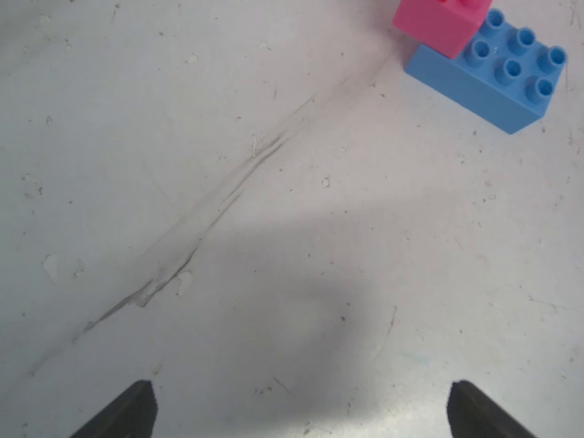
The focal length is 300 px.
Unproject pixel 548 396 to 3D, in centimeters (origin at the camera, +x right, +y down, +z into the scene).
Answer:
(11.9, 7.7, 13.0)

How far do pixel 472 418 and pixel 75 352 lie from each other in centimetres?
14.8

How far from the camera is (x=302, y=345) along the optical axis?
0.426 feet

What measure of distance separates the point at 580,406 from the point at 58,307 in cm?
23.7

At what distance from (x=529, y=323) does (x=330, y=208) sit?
4.23 inches

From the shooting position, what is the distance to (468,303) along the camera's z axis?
135 mm

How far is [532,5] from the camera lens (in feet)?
0.522

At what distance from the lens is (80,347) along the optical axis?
0.416ft

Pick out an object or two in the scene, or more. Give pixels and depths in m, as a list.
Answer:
- pink brick (435,26): 0.122 m
- blue brick (486,82): 0.131 m

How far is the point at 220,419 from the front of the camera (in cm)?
12.5

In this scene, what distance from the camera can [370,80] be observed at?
14.9 centimetres

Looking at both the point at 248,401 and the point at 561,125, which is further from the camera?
the point at 561,125

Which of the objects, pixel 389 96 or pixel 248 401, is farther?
pixel 389 96

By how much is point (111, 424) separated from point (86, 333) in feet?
0.220

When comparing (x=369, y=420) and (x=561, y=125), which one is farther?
(x=561, y=125)

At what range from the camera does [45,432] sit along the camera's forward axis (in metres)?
0.122

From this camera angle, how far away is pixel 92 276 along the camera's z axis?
5.16 inches

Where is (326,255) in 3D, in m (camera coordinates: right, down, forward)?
(0.016, 0.016, 0.136)
